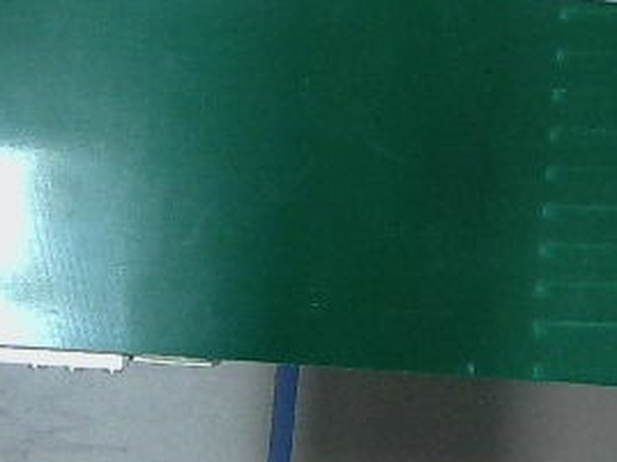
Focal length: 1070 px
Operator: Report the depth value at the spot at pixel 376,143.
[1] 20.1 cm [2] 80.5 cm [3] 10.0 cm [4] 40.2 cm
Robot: 4
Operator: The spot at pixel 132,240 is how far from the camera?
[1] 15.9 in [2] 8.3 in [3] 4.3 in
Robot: 1
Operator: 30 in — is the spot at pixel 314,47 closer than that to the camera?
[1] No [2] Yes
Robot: 2
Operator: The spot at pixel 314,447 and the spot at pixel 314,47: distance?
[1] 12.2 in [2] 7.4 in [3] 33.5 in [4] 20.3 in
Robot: 2
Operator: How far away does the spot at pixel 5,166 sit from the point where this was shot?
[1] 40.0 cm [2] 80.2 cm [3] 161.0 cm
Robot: 1
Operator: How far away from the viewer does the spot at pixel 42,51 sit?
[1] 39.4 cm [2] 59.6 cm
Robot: 1
